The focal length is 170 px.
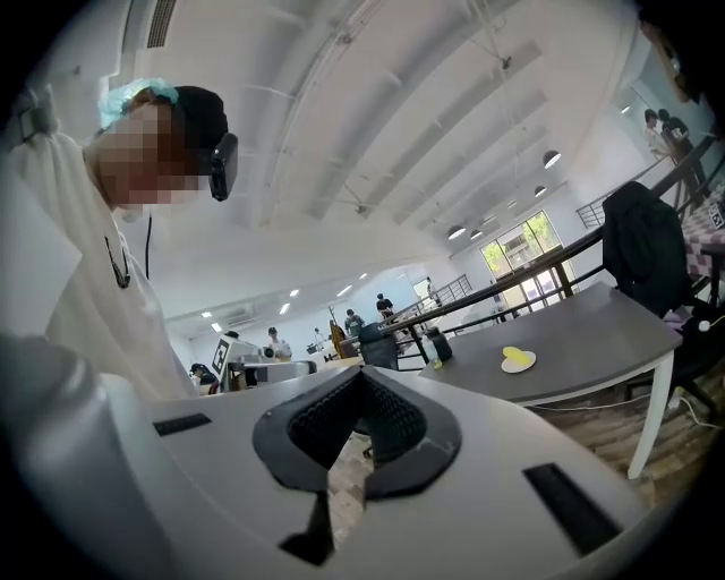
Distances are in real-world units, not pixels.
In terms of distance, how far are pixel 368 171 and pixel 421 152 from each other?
97.7cm

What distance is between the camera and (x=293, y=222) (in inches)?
107.56

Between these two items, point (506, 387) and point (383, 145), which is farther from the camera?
point (383, 145)

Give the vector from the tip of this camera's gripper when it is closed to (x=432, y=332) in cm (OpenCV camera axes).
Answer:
(42.7, 23.0, 87.6)

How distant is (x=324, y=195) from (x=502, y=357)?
2970 mm

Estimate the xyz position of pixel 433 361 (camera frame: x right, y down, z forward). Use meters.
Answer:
(0.411, 0.445, 0.916)

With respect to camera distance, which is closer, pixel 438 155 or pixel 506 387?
pixel 506 387

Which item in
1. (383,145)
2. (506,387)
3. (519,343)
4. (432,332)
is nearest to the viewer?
(506,387)

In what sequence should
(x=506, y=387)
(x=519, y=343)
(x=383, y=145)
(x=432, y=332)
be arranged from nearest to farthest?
(x=506, y=387)
(x=519, y=343)
(x=432, y=332)
(x=383, y=145)

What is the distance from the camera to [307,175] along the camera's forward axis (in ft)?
7.102

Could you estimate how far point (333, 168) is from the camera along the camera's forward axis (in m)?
2.230

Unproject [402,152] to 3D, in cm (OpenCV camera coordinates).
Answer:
(65.7, -222.8, 239.2)

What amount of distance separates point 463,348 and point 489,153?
4228 mm

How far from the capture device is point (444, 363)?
85.3cm

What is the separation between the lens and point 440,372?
781mm

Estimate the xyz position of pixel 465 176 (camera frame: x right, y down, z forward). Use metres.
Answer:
(2.312, -2.500, 3.165)

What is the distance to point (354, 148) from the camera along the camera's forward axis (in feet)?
6.936

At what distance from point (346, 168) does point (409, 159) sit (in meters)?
1.168

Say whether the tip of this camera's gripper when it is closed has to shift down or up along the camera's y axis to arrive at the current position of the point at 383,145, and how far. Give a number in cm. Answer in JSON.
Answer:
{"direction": "up", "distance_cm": 222.3}

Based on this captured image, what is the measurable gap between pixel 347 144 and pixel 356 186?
0.781 metres

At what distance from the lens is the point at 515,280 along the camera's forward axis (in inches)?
34.28

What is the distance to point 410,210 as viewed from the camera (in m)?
3.659

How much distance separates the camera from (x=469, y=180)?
3.329 m

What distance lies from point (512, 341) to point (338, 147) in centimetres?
282.0

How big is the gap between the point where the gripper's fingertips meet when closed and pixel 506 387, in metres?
0.651
